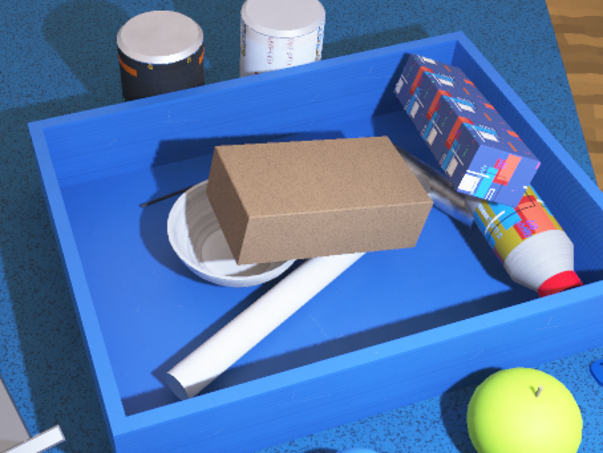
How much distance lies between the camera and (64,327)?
66.5 centimetres

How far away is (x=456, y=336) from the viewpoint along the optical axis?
0.59 meters

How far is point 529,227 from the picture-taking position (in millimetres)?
670

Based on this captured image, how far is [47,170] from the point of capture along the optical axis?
0.67 m

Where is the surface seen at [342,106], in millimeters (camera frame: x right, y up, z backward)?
(37, 110, -821)

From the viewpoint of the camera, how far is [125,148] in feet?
2.47

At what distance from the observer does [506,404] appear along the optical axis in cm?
57.7

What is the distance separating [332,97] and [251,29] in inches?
3.97

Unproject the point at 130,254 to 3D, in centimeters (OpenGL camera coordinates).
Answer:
(-14.0, -2.3, -71.4)

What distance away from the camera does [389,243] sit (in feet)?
2.26

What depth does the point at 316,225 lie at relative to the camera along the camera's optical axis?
2.107 ft

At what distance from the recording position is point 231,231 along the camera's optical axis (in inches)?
25.44

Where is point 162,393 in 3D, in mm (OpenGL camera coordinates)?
(-100, -121, -630)

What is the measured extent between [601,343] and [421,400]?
0.15 m
